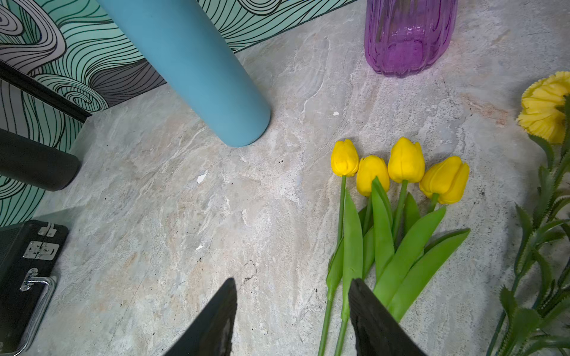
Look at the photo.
- Would shifting the gripper slightly rightward, as seen by the camera, bring it nearer to the purple vase?
- yes
- Viewing the camera frame correctly, on which side of the gripper is the purple vase, right or left?
- right
